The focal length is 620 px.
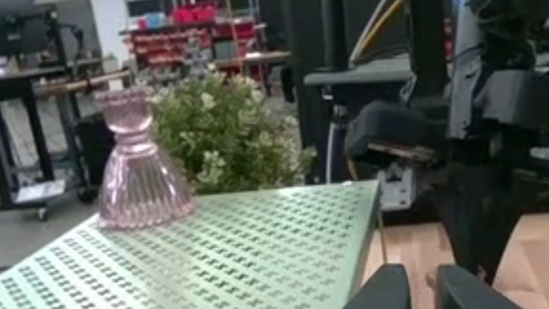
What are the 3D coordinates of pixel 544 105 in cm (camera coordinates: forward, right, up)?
(34.1, 15.6, 2.8)

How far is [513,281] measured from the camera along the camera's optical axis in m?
0.538

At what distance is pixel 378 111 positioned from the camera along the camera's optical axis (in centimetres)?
39.6

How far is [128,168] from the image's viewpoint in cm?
41.8

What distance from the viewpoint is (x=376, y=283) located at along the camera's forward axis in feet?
0.306

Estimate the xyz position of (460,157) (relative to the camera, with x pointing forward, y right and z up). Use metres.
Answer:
(0.375, 0.117, -0.002)

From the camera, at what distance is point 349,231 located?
313 millimetres

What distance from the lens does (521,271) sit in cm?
55.2

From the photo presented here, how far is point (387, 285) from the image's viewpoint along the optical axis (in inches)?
3.72

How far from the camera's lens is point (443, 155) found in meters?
0.390

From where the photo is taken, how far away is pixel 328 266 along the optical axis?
278mm

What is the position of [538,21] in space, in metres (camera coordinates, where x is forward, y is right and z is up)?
(0.331, 0.148, 0.074)
